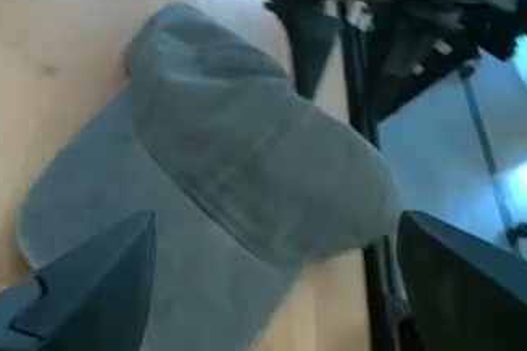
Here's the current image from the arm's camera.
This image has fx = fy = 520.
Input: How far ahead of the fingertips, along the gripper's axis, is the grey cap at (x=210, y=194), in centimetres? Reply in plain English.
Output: The forward distance from the fingertips along the gripper's pointing direction to the grey cap at (x=210, y=194) is 13.1 centimetres.
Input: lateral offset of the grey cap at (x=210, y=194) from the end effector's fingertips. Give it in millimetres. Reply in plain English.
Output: To line the gripper up with the grey cap at (x=210, y=194), it needs to move 13 millimetres to the left.
